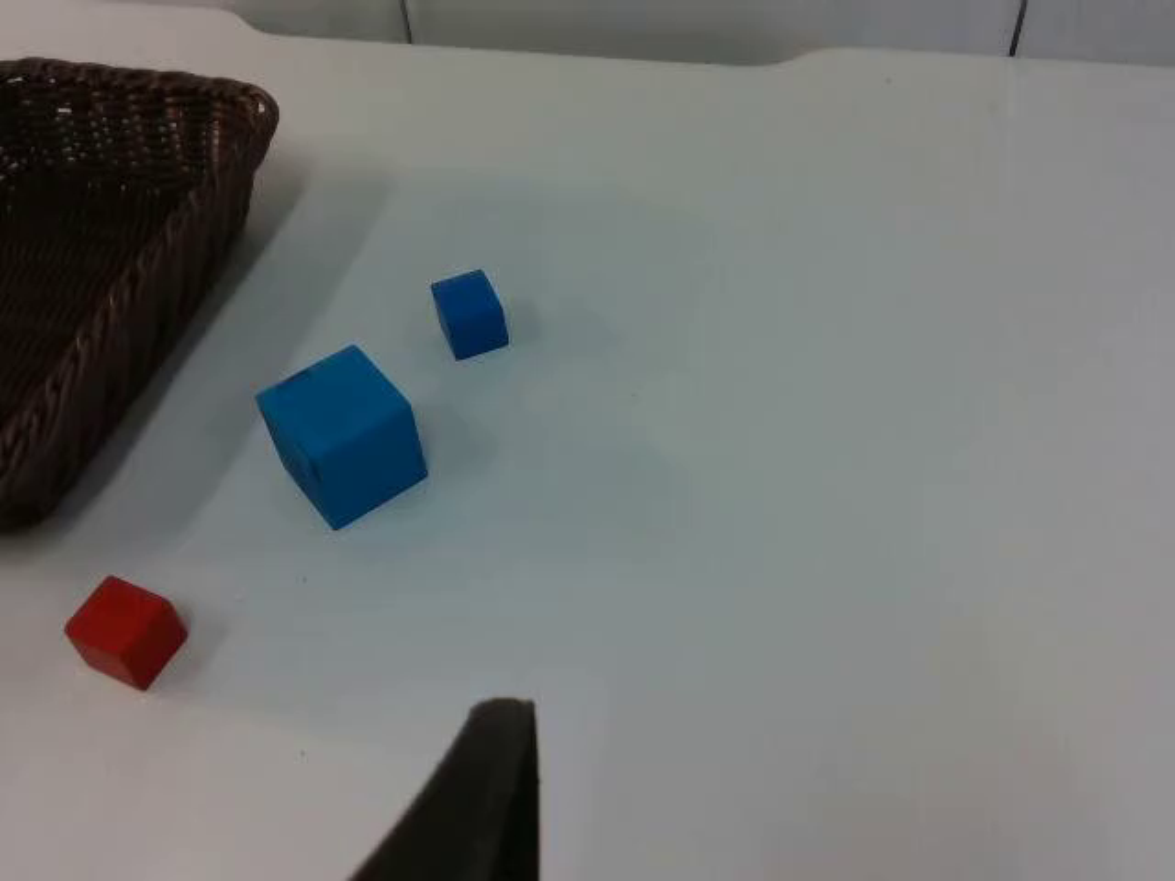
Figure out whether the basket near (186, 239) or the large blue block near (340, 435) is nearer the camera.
The large blue block
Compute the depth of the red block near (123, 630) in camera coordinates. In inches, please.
Roughly 17.1 in
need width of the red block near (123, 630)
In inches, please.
Roughly 1.6 in
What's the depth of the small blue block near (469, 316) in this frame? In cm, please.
Roughly 54.3 cm
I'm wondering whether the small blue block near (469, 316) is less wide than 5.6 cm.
Yes
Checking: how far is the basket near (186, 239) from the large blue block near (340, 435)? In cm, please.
Roughly 14.7 cm
